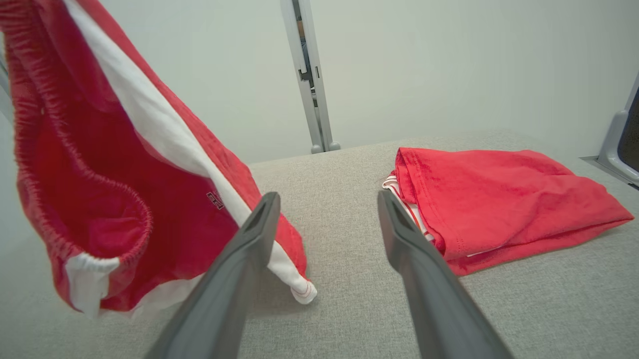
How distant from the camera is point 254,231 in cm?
8.4

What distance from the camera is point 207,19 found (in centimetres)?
72.5

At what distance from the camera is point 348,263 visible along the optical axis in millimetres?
267

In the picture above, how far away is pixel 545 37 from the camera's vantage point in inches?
26.86

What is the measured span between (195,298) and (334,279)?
0.212m

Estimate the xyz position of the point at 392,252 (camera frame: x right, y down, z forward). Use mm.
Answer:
(26, 26, 86)

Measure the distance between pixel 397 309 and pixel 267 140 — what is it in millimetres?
781

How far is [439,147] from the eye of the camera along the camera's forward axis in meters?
0.460

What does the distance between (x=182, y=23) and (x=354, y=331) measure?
911 mm

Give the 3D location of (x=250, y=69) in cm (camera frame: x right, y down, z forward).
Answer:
(-22.0, -35.3, 79.0)

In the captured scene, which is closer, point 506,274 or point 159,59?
point 506,274

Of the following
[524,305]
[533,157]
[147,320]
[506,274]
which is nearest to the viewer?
[524,305]

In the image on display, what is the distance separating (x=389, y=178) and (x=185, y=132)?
0.963 ft

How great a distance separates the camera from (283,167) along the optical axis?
1.613ft

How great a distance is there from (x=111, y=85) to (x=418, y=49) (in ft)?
2.660

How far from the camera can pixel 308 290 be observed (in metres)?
0.224

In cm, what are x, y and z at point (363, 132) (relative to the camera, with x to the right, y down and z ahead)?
(15.8, -16.5, 87.9)

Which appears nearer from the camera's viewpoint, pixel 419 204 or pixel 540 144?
pixel 419 204

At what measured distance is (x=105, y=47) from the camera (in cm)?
11.6

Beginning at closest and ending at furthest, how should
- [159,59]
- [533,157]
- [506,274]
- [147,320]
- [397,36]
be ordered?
[506,274] < [147,320] < [533,157] < [397,36] < [159,59]

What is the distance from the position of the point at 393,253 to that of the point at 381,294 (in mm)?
175

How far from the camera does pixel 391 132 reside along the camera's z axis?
87.2 centimetres

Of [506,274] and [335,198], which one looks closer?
[506,274]
